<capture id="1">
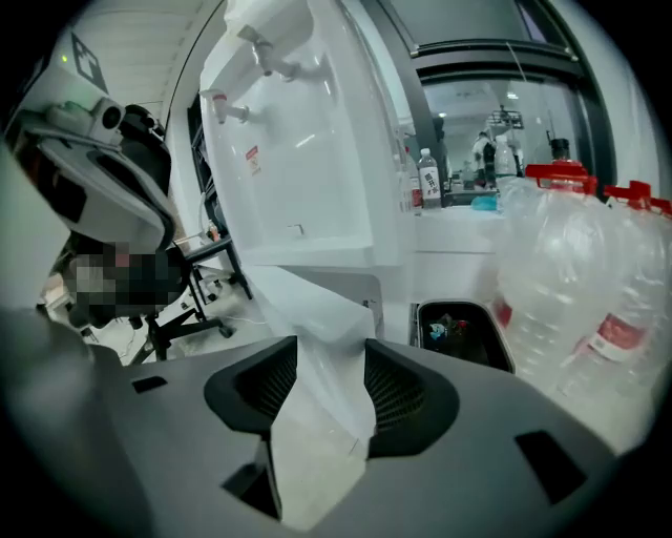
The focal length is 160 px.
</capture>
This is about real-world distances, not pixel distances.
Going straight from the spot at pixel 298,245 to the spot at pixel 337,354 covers 15.7cm.
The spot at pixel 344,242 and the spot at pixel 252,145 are 21.2cm apart.
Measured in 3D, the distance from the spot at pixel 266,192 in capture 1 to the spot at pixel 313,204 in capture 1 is 9.1cm.
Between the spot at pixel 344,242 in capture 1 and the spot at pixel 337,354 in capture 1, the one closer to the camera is the spot at pixel 337,354 in capture 1.
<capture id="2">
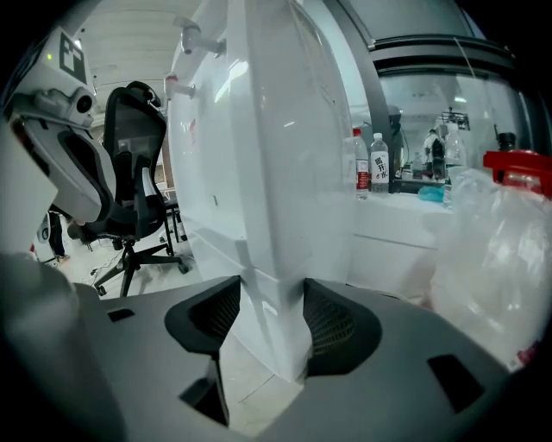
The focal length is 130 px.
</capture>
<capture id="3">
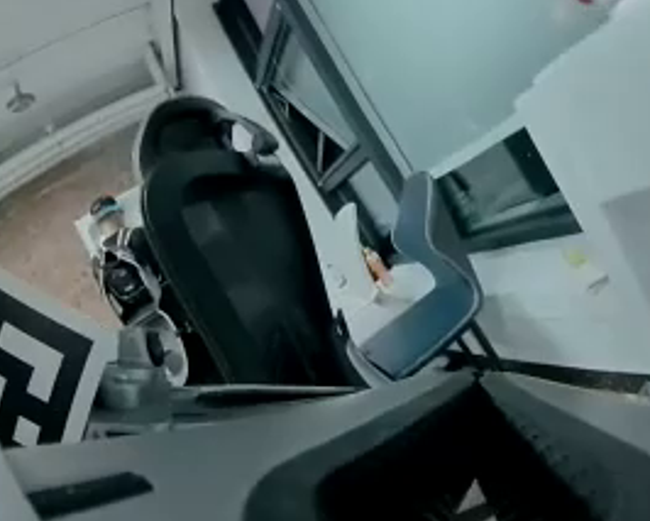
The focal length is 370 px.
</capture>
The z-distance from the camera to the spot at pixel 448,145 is 138.1cm.
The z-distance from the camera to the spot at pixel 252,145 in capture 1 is 19.8cm.
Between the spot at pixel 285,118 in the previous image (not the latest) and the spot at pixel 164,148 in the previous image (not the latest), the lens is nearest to the spot at pixel 285,118 in the previous image (not the latest).
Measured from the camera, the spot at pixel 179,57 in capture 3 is 307.5cm away.
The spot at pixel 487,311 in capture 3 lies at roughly 114.8cm from the camera.
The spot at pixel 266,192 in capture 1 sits 22.2cm from the camera.
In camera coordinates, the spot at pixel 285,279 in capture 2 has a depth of 9.0cm.
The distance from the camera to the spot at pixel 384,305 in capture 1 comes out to 21.8cm.
